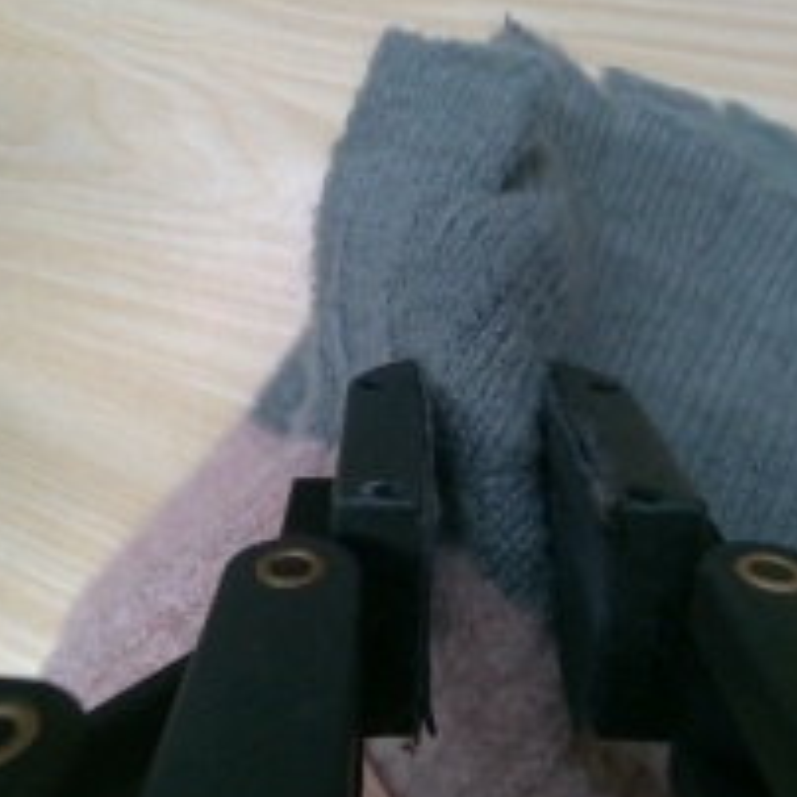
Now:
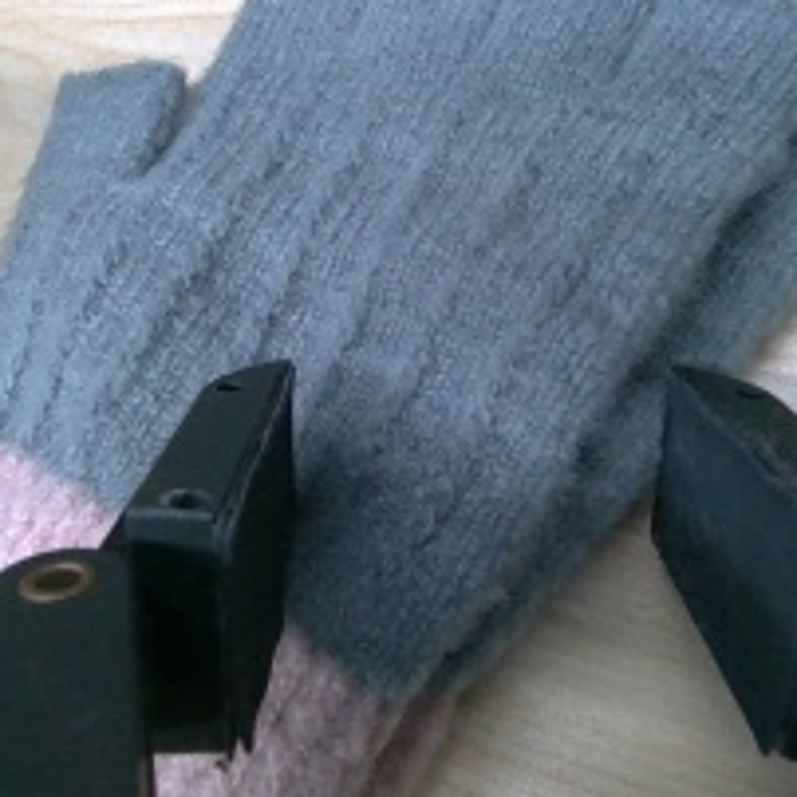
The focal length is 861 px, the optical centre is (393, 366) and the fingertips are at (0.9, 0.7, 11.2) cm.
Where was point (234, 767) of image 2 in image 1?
[421, 750]
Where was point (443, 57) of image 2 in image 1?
[688, 243]
